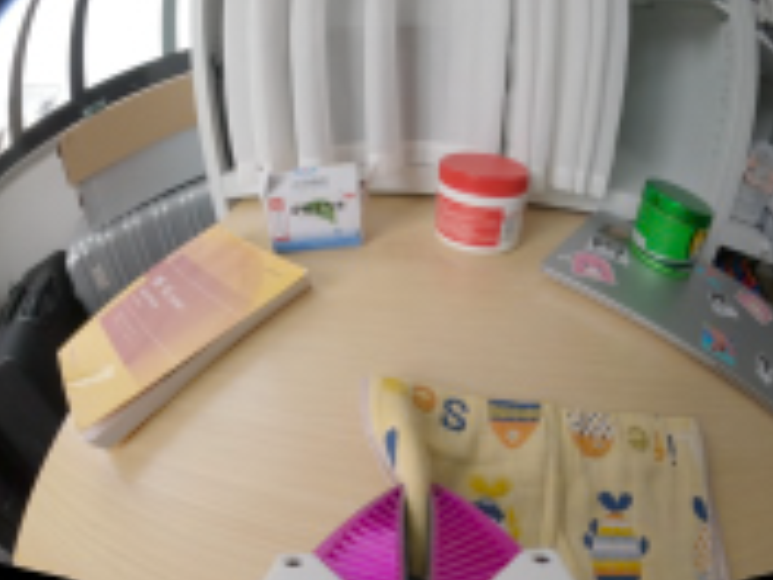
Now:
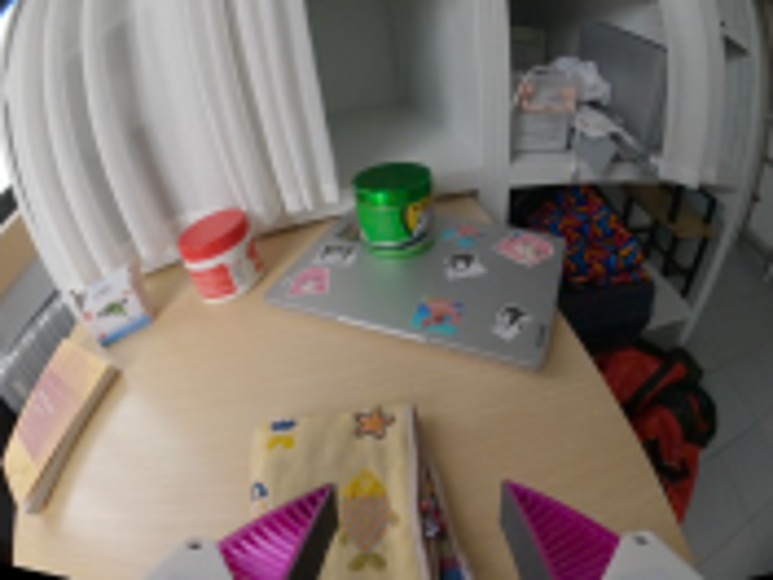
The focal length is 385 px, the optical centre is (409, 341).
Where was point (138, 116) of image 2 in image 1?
[413, 14]
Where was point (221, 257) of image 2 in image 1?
[498, 201]
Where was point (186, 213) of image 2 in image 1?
[431, 141]
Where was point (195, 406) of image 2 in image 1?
[459, 364]
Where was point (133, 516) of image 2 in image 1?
[341, 501]
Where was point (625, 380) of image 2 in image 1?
hidden
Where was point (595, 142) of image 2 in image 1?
out of view
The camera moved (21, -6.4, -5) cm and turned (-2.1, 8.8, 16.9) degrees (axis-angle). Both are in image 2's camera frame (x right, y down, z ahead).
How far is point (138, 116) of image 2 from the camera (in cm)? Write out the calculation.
In image 1: (413, 14)
Lens distortion: too large to triangulate
Depth ≈ 34.3 cm
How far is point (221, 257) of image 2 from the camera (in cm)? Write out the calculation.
In image 1: (498, 201)
Lens distortion: too large to triangulate
Depth ≈ 40.4 cm
